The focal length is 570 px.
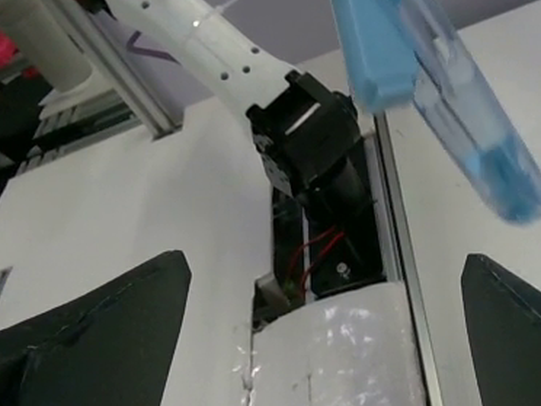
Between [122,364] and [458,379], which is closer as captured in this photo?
[122,364]

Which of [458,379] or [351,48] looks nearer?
[351,48]

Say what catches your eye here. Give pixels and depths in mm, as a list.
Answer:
- pen (426, 80): 124 mm

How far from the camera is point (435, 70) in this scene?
0.12 metres

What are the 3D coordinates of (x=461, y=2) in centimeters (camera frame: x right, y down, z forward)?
(24.8, -26.1, 71.2)

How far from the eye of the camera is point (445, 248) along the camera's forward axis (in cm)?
48.9

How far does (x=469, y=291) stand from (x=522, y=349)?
43mm

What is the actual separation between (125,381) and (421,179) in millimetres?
479

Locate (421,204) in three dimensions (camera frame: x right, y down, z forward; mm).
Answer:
(145, 2, 536)

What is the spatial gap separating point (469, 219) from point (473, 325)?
38.7 centimetres

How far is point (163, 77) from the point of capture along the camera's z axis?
81.5 cm

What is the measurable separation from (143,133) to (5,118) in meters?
1.02

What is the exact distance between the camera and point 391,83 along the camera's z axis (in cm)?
12.1

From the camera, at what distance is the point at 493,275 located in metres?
0.12

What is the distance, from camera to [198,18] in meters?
0.50

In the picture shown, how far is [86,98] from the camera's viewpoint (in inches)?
41.33

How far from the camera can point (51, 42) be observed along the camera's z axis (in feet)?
3.44

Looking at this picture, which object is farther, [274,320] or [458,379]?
[274,320]
